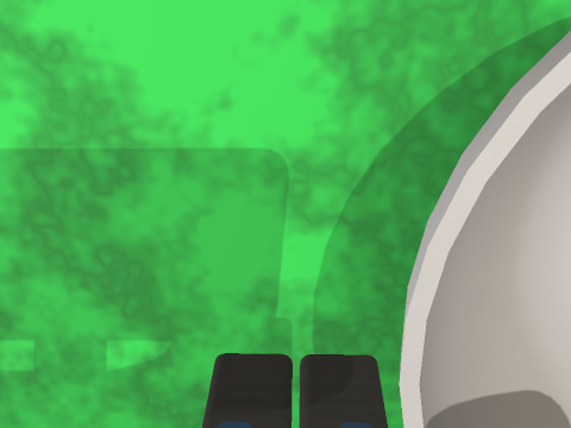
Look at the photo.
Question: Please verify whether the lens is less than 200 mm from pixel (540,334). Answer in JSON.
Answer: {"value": true}

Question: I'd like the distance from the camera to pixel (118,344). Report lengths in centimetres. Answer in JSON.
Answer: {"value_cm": 15.5}

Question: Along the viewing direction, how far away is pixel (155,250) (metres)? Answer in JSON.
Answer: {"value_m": 0.145}

